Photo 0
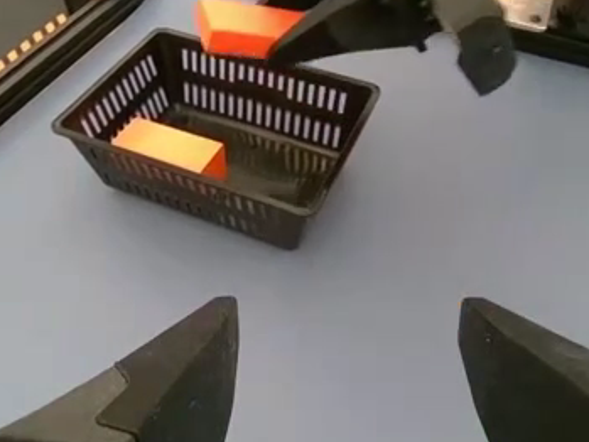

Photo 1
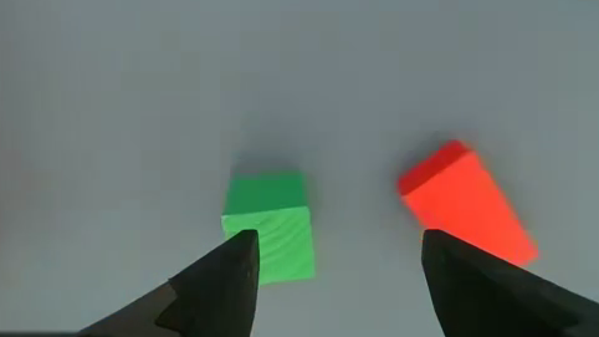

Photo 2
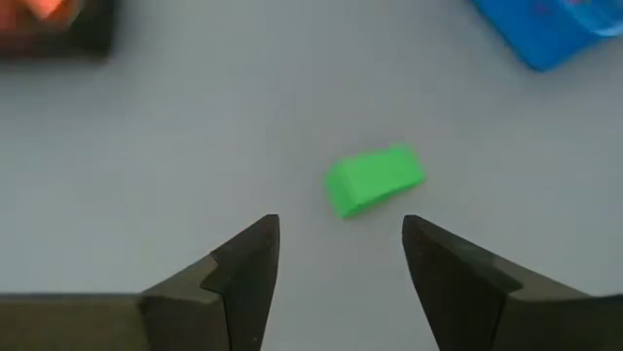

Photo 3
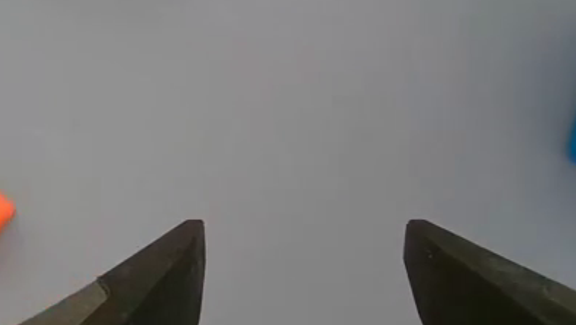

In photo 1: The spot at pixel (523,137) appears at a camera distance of 180 mm.
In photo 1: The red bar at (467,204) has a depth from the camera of 170 mm.
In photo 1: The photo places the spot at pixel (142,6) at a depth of 145 mm.
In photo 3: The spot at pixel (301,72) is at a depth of 279 mm.
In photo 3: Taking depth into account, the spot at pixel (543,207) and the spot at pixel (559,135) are 47 mm apart.
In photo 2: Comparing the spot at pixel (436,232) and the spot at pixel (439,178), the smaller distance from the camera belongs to the spot at pixel (436,232).
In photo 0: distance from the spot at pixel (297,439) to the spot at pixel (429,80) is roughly 291 mm
